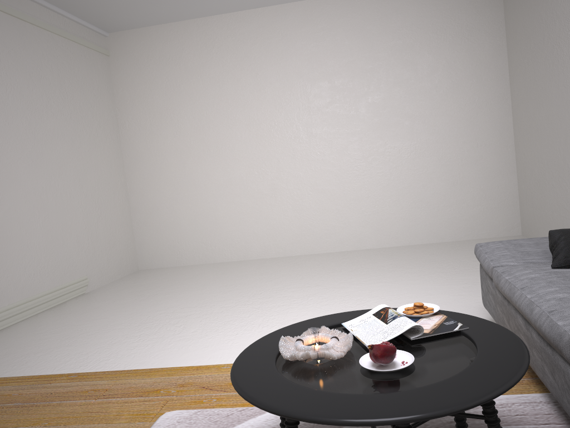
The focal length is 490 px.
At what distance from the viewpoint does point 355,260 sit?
569cm

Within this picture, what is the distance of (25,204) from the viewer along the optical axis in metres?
4.76

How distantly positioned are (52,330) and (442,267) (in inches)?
140

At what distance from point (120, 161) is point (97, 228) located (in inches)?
44.4

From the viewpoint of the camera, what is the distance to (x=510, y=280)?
7.71ft

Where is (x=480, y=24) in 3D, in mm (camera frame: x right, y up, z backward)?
(2119, 2290, -5942)

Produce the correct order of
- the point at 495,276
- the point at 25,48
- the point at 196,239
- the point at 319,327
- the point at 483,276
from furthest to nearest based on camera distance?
the point at 196,239 → the point at 25,48 → the point at 483,276 → the point at 495,276 → the point at 319,327

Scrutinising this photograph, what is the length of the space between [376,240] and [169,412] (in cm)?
439

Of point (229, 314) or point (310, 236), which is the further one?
point (310, 236)

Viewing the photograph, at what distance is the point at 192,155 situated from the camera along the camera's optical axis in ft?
21.6

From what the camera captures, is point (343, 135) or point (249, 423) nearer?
point (249, 423)

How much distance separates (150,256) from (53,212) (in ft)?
5.97

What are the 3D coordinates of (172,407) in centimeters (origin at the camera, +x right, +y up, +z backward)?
(-64, -93, -238)

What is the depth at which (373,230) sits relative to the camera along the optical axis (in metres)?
6.35

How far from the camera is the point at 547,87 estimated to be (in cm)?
474

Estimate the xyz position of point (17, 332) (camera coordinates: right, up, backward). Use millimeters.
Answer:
(-2439, -1000, -4189)

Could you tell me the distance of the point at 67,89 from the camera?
563 centimetres

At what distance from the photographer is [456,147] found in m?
6.12

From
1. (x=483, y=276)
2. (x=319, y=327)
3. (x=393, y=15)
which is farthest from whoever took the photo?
(x=393, y=15)

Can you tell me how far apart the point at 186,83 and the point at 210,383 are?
481 centimetres

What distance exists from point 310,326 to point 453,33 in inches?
203

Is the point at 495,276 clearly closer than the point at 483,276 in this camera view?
Yes

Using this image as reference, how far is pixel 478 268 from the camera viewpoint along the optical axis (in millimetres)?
4589
